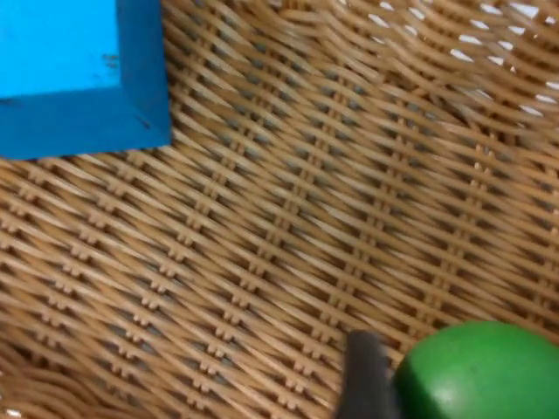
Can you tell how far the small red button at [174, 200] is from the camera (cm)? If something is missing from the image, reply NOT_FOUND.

NOT_FOUND

